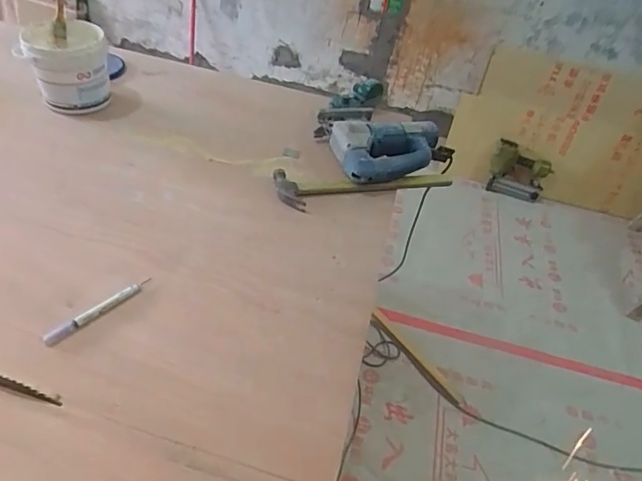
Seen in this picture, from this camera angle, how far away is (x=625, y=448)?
142.4 centimetres

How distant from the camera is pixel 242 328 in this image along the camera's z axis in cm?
68.0

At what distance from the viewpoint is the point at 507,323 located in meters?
1.779

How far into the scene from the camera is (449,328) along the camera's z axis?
5.615 ft

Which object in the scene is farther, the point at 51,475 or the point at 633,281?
the point at 633,281

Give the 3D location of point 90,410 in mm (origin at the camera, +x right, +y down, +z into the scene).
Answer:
(-282, 208, 575)

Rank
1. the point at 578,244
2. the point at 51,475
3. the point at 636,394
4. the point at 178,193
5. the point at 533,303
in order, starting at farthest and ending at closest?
1. the point at 578,244
2. the point at 533,303
3. the point at 636,394
4. the point at 178,193
5. the point at 51,475

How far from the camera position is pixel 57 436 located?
0.550 meters

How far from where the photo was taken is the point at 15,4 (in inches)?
83.01

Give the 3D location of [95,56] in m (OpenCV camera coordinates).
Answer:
(-0.450, -0.368, 0.942)

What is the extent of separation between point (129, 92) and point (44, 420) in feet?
2.469

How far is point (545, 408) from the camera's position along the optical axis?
1.493 metres

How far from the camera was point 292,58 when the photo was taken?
2.362 metres

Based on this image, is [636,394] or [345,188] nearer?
[345,188]

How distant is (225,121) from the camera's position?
1.043 m

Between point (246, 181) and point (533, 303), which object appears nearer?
point (246, 181)

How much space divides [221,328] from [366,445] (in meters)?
0.870

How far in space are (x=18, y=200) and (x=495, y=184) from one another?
2.059m

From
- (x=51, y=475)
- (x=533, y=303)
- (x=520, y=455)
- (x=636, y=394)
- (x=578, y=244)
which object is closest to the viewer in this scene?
(x=51, y=475)

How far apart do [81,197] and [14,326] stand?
0.270 metres

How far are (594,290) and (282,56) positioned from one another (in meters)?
1.777

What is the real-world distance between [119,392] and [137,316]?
0.112 metres

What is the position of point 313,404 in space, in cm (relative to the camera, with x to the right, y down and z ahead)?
(-1.0, 21.5, 61.8)
